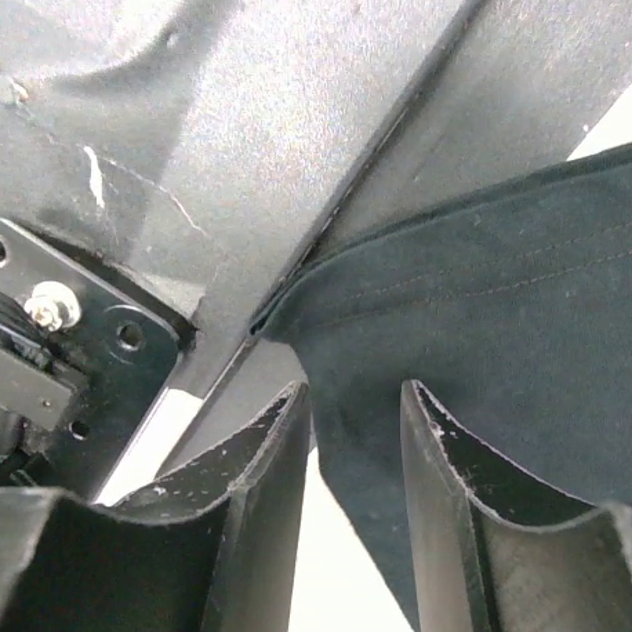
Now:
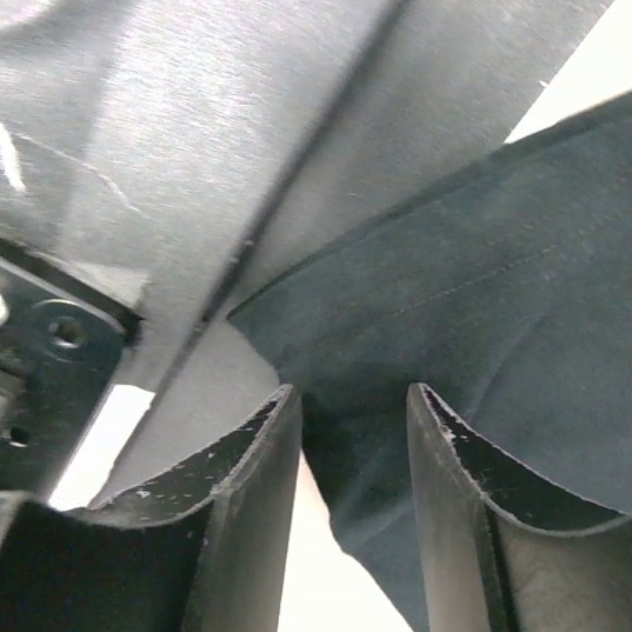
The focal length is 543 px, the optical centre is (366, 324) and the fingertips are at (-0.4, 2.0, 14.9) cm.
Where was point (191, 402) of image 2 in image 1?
[237, 414]
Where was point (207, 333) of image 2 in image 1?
[255, 348]
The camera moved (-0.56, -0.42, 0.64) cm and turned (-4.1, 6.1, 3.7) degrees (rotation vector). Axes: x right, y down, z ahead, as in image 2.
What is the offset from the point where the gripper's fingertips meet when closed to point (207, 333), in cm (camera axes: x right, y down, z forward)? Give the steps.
Same point in image 1: (255, 348)
Lens distortion: small
Corrected for the turn = (255, 348) rotated by (4.1, -6.1, -3.7) degrees = (194, 318)
Parallax in y = 318 - 333 = -15 px
Pixels from centre = 318 - 324 = -6 px
Depth = (focal length * move down - pixels from centre * move ahead) / parallax = (543 * (-0.42) - (-6) * 0.64) / (-15) = (-228.06 - (-3.84)) / (-15) = -224.22 / (-15) = 14.9 cm
Right of the camera = (x - centre x) * depth / focal length = (207 - 366) * 14.9 / 543 = -4.4 cm
Down from the camera = (y - centre y) * depth / focal length = (333 - 324) * 14.9 / 543 = 0.2 cm
From the fingertips = (right, down, depth) - fingertips = (-4.4, 0.2, 14.9) - (-0.4, 2.0, 14.9) = (-4.0, -1.8, 0.0) cm
If I closed now, would that point be between the fingertips? maybe
